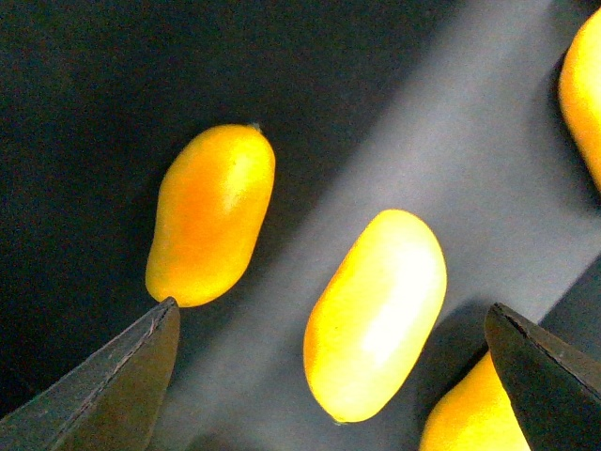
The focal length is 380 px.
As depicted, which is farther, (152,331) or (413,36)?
(413,36)

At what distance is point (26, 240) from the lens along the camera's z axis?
282 mm

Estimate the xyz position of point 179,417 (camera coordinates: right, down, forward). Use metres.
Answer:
(-0.085, 0.132, 0.261)

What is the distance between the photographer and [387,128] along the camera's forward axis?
9.09 inches

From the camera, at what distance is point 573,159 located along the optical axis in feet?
0.690

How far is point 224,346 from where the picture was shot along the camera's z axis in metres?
0.254

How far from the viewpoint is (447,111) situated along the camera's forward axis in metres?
0.224

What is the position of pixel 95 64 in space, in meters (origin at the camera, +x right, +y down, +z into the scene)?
(-0.149, -0.120, 0.269)

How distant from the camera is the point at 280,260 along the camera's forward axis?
0.246 m

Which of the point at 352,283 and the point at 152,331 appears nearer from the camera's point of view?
the point at 152,331

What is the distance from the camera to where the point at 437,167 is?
8.86 inches

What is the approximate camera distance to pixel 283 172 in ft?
0.801

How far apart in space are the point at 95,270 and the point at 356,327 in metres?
0.198

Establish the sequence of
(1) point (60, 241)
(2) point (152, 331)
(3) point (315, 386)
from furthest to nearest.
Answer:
(1) point (60, 241) → (3) point (315, 386) → (2) point (152, 331)

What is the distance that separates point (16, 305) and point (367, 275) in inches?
10.65

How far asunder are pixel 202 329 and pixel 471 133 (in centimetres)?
21.4

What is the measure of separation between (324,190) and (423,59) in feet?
0.326
